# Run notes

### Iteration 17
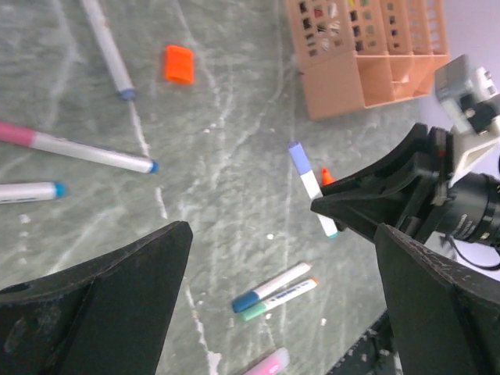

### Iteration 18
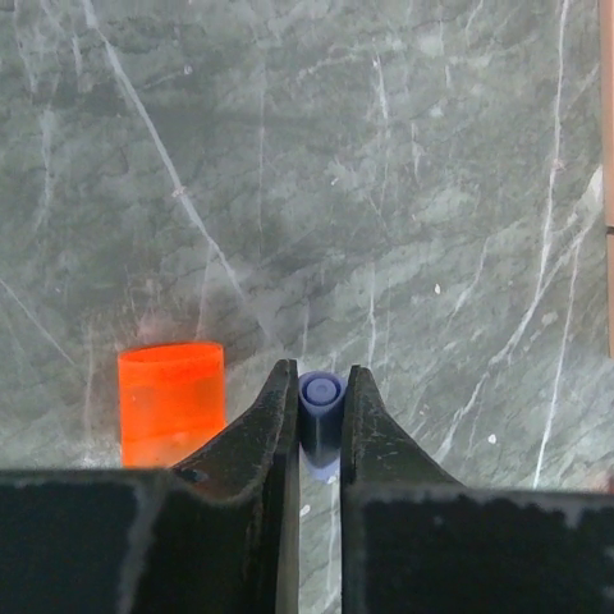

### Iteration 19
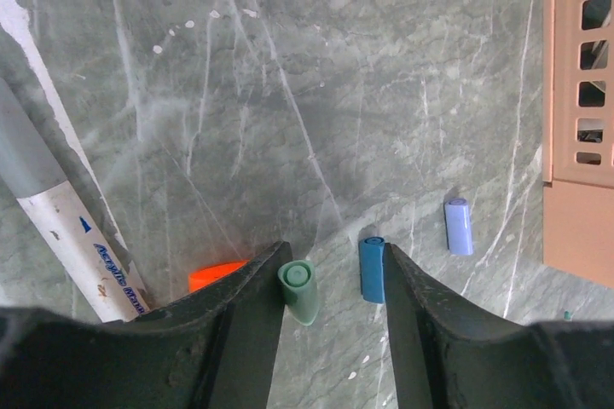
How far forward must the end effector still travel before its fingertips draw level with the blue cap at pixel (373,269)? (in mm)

5

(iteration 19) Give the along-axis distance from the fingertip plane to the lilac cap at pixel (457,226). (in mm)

36

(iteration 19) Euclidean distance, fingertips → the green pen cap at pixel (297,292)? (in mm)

29

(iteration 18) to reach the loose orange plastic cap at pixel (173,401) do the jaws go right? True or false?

false

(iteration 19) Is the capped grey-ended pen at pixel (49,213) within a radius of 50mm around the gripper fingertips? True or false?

false

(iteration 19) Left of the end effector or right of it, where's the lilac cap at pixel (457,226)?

right

